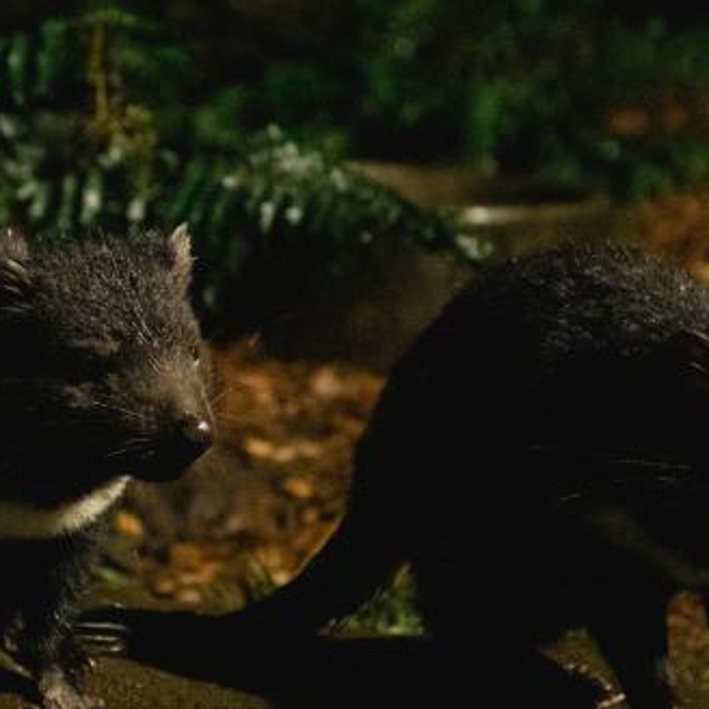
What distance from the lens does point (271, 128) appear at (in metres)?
5.54

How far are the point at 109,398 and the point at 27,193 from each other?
1836mm

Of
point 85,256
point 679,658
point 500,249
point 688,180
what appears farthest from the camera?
point 688,180

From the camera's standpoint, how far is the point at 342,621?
477 cm

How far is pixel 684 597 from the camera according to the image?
539 centimetres

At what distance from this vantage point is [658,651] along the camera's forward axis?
13.1 feet

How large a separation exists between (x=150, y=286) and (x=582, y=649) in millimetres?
1461

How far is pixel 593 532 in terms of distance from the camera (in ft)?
12.7

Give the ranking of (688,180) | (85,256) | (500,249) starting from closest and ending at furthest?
(85,256) → (500,249) → (688,180)

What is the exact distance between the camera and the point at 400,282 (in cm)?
648

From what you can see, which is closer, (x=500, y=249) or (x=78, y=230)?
(x=78, y=230)

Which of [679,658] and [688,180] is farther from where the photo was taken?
[688,180]

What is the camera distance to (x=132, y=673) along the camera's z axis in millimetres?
4143

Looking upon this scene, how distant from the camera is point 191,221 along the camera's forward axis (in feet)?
17.0

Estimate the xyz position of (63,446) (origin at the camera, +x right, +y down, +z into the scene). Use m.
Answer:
(-0.50, 0.16, 3.59)

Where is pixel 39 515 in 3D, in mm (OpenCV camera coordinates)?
(-566, 290, 3755)

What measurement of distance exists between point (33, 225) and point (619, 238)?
2343 mm

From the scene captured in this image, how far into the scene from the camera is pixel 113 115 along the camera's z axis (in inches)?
211

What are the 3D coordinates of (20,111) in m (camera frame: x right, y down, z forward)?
(-0.87, -0.63, 5.39)

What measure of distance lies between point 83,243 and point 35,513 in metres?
0.50

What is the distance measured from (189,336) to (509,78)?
4596 millimetres

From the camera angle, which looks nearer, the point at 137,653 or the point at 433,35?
the point at 137,653

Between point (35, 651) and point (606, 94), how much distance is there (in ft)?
15.5
